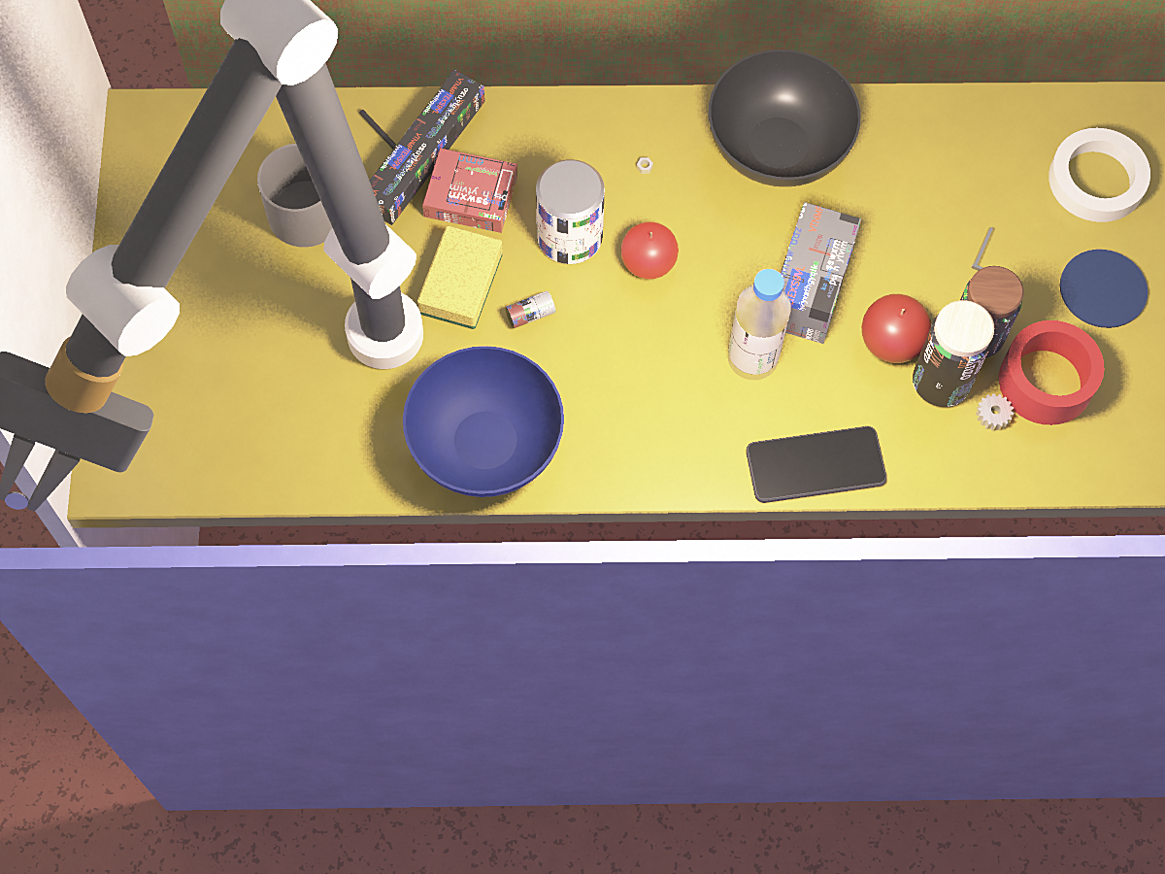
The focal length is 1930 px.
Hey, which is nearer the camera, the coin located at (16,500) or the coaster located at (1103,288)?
The coin
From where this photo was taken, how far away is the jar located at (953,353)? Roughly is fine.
2.0 m
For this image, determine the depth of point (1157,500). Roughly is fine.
2.1 m
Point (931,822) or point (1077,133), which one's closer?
Point (1077,133)
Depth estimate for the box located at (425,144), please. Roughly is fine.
2.2 m
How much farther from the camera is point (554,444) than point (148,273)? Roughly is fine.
0.5 m
